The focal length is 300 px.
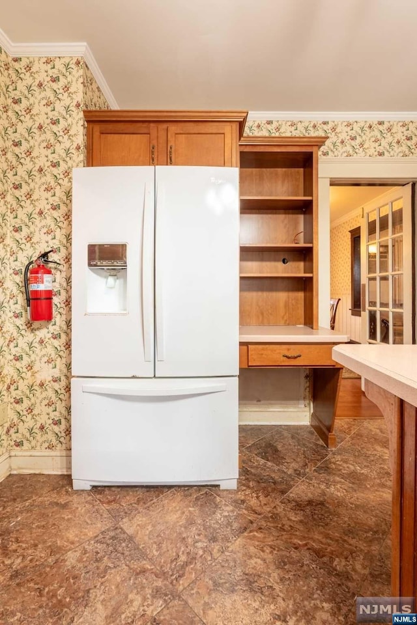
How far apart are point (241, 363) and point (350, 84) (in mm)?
2284

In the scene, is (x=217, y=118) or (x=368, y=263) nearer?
(x=217, y=118)

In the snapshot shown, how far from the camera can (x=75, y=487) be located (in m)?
1.82

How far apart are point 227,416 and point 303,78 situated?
97.1 inches

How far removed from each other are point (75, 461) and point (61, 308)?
0.95 metres

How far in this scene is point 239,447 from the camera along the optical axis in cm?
237

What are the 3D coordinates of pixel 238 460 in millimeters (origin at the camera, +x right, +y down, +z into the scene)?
(179, 895, 1823)

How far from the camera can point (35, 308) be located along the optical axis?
1856mm

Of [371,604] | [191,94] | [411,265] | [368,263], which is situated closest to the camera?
[371,604]

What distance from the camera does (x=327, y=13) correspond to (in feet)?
5.65

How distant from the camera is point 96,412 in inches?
68.3

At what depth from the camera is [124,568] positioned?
4.22 ft

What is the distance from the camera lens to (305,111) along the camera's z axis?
2.67m

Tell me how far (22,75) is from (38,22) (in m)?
0.33

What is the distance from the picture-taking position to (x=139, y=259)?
1.71m

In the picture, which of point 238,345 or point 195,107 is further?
point 195,107

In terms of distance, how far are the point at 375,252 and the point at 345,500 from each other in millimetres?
2980

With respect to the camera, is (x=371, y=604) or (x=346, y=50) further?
(x=346, y=50)

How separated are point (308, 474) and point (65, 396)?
5.55ft

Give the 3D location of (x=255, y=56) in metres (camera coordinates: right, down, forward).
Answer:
(0.31, -1.72, 2.03)

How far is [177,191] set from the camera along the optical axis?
67.0 inches

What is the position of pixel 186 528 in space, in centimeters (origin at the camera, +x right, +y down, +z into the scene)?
(-11, 108, 151)

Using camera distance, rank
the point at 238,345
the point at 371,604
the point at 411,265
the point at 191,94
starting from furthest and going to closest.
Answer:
the point at 411,265 → the point at 191,94 → the point at 238,345 → the point at 371,604
